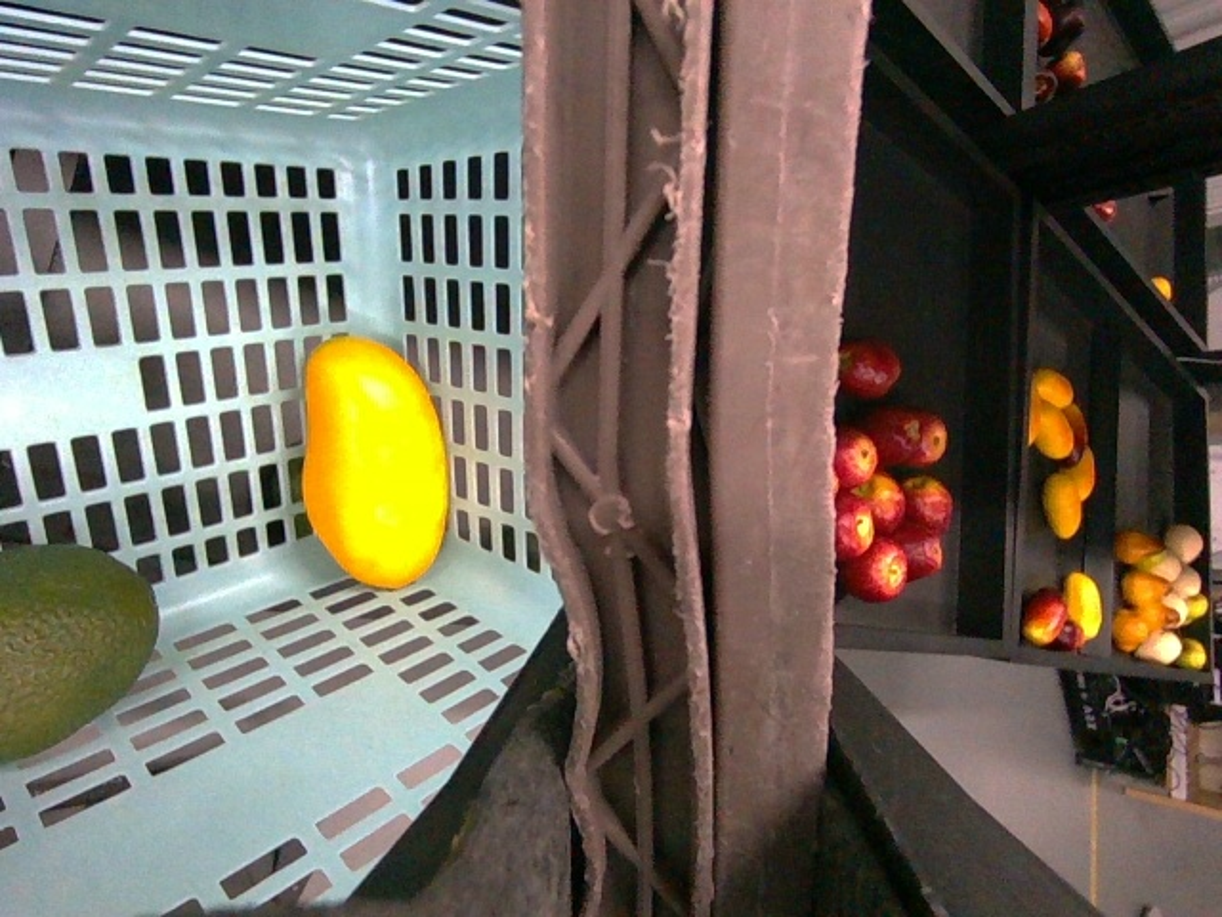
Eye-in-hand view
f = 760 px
What would a ruler say the yellow mango is, lengthwise? In centimeters, please. Digits only.
10.5
what depth is the dull green avocado at
In centimeters, please. Digits only.
22.9
How wide should I open the fingers to get around the yellow mango? In centimeters, please. Digits only.
5.9
Depth estimate for the yellow mango, please. In centimeters, please. Digits only.
31.2
What is the Euclidean distance between the yellow mango at column 377, row 461 and the dull green avocado at column 58, row 652? In centimeters, please. Digits only.
12.5
